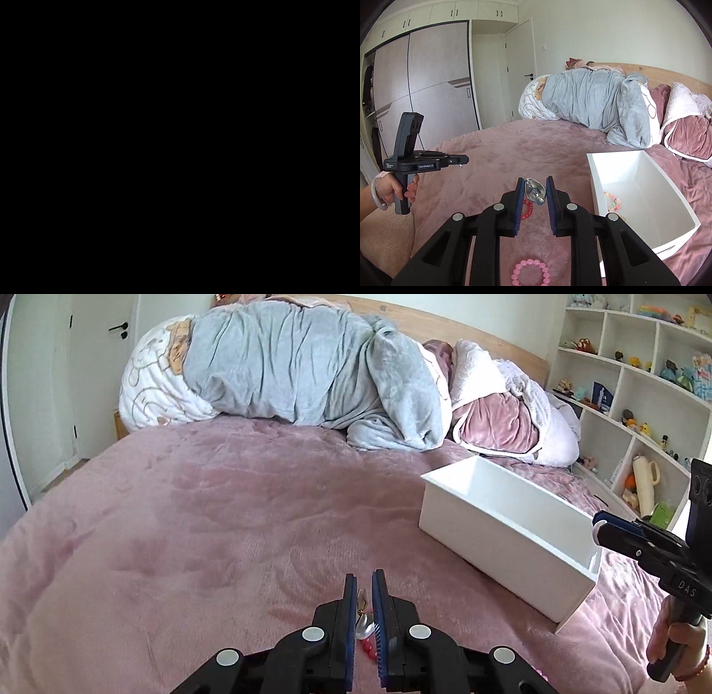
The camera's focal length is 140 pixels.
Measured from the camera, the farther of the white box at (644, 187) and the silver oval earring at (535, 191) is the white box.
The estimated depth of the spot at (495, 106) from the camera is 252.5 cm.
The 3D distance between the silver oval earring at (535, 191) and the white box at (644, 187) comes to 33.5 cm.
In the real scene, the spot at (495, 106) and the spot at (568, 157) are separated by 235.4 cm, point to point.
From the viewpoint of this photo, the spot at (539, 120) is 103.0 cm away.
